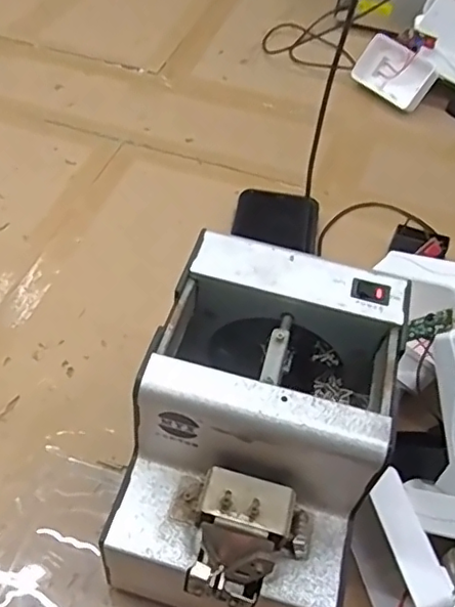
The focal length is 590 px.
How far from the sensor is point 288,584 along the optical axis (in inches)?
11.31

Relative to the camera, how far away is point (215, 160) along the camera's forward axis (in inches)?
25.08

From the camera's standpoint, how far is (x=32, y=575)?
349mm

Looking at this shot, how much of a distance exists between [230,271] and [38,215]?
293 millimetres

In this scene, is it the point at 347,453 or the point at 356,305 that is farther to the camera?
the point at 356,305

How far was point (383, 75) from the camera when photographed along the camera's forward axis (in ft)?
2.48

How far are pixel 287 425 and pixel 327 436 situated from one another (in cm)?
1.9

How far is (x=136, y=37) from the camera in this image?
2.579 ft

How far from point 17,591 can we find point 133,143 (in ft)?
1.51

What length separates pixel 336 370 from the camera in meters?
0.37

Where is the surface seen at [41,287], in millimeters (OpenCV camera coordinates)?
(-159, -14, 502)

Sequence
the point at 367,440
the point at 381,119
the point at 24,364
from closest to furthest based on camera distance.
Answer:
the point at 367,440 → the point at 24,364 → the point at 381,119

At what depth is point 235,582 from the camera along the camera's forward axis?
0.29m

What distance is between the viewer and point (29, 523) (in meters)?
0.37

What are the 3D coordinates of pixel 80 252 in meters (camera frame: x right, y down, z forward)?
(-0.133, -0.046, 0.533)

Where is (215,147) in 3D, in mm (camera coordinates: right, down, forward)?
(-13, -166, 649)

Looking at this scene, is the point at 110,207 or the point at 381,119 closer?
the point at 110,207

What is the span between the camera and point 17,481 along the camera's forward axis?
38.5 cm

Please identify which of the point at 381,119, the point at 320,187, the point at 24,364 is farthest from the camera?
the point at 381,119

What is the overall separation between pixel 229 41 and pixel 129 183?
31.9 cm

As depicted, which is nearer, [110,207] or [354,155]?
[110,207]

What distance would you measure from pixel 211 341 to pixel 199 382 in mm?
87

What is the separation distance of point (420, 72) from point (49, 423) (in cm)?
57.2
